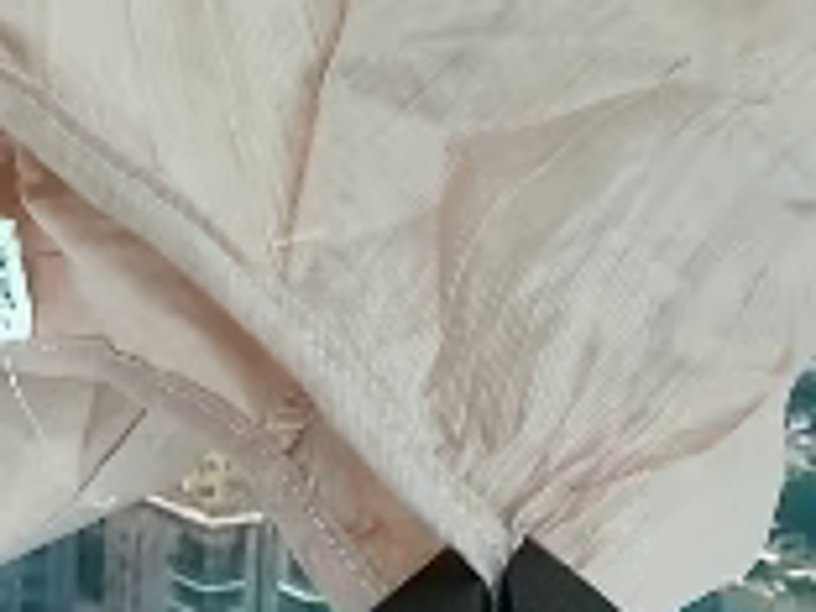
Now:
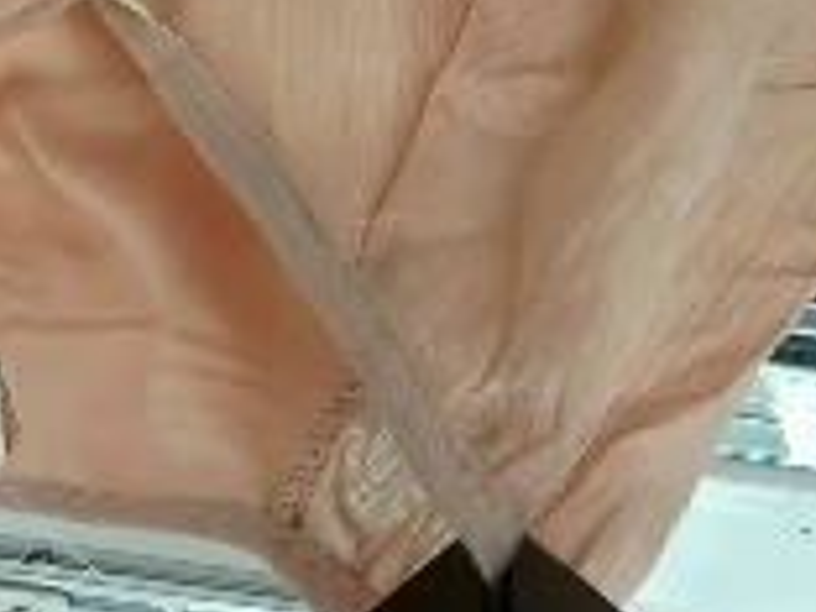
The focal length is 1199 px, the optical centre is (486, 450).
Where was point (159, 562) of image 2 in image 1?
out of view
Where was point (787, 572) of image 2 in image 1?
out of view
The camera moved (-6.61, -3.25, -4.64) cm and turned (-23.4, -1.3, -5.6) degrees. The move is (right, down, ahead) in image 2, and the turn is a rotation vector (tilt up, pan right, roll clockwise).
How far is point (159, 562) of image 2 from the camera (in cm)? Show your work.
In image 1: out of view, so can't triangulate
Depth ≈ 45.9 cm
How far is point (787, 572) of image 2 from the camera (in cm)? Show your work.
In image 1: out of view, so can't triangulate
Depth ≈ 45.0 cm
